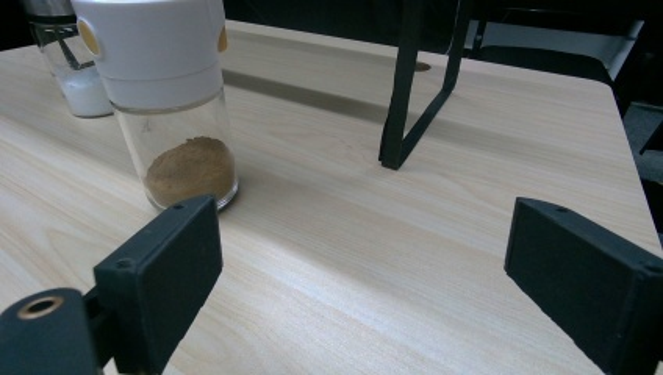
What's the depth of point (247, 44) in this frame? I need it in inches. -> 27.7 inches.
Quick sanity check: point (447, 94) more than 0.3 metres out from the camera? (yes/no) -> yes
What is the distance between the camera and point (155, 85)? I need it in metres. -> Roughly 0.213 metres.
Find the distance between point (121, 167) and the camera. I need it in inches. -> Its depth is about 13.3 inches.
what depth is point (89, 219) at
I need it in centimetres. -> Point (89, 219) sits about 27.9 centimetres away.
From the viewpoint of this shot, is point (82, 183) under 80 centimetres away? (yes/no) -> yes
